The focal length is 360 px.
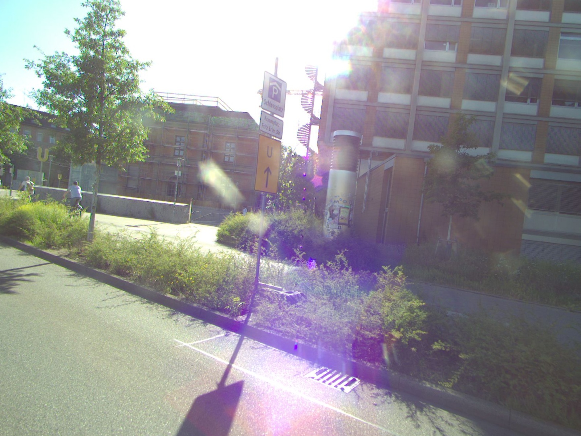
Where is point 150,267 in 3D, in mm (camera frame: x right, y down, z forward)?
(-2621, 908, 6792)

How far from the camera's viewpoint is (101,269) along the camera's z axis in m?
7.43

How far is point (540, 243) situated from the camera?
1685 centimetres

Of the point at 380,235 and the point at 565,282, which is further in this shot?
the point at 380,235

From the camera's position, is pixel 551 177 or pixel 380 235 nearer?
pixel 551 177

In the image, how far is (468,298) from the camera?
8299mm

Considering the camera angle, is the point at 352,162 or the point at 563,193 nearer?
the point at 352,162

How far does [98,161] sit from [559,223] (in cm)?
1932

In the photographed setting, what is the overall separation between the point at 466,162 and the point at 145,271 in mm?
10409

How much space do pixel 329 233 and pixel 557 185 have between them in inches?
500

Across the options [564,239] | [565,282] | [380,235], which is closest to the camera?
[565,282]

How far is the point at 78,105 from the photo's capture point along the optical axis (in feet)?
29.5

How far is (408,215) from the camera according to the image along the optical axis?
1797 cm

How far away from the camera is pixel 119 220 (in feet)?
71.8

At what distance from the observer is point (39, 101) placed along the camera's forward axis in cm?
894

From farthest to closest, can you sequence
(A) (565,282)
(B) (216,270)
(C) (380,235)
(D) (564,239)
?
(C) (380,235) > (D) (564,239) > (A) (565,282) > (B) (216,270)

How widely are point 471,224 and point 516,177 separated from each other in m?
2.98

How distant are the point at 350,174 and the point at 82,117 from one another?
25.0 feet

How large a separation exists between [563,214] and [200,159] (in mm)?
36780

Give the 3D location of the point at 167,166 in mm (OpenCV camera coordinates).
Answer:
(-14930, -5999, 44301)

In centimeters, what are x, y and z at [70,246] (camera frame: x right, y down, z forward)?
(-510, 65, 844)

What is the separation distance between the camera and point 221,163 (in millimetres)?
44308

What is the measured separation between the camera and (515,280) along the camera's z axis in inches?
366
